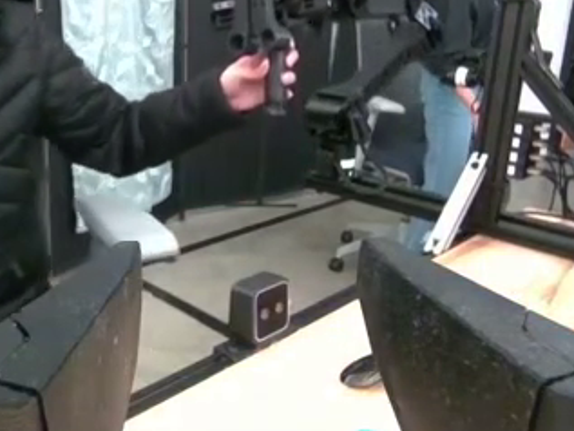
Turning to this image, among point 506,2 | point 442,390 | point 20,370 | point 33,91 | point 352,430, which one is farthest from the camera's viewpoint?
point 506,2

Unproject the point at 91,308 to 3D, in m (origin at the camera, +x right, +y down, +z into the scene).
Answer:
(-0.026, 0.012, 0.077)

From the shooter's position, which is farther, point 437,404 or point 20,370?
point 437,404

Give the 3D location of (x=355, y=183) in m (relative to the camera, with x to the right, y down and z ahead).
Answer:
(0.109, -0.053, 0.992)

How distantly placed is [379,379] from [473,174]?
42.1 centimetres

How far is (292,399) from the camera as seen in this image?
17.39 inches

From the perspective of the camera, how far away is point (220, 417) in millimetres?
413

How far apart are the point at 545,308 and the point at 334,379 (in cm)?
28.1

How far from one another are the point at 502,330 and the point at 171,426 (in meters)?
0.36

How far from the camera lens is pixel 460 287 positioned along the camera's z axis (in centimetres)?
8.7

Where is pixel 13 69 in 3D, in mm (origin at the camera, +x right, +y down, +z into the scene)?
(-314, -167, 636)

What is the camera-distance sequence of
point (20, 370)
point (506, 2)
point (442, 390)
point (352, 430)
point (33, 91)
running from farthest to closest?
point (506, 2) → point (33, 91) → point (352, 430) → point (442, 390) → point (20, 370)

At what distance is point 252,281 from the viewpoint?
1.591ft

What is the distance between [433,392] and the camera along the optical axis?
0.279ft

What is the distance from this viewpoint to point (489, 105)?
0.80m

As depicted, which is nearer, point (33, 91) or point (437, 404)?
point (437, 404)

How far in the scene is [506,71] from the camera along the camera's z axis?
78.4cm

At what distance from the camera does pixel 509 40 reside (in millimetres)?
773

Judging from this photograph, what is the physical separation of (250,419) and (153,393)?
0.245ft

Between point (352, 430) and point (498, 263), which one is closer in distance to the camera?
point (352, 430)

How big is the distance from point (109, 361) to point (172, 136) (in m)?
0.68

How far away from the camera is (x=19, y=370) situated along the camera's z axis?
0.06 m

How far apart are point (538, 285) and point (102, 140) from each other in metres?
0.54
